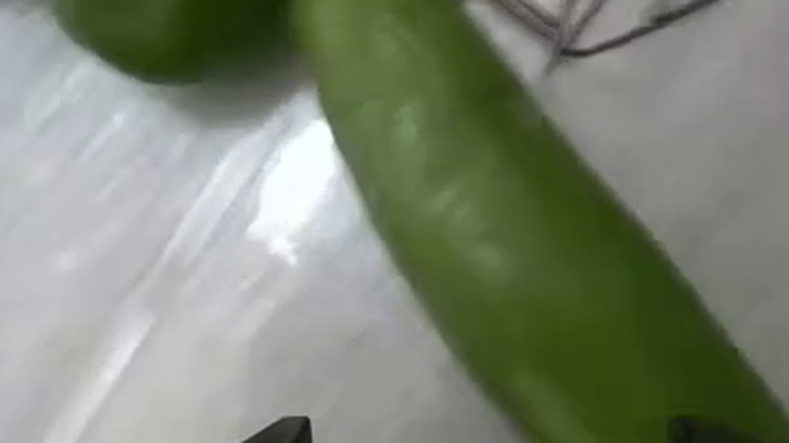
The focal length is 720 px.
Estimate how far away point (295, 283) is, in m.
0.173
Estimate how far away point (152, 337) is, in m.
0.174
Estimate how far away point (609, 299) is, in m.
0.129
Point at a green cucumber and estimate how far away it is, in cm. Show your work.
Pixel: (578, 328)
Opposite edges: (430, 318), (598, 181)
Span in the image = √((598 − 430)² + (318 − 181)²) = 217 px
True span ≈ 4.1 cm
Distance = focal length × true span ÷ span in the image = 720 × 4.1 ÷ 217 = 13.6 cm
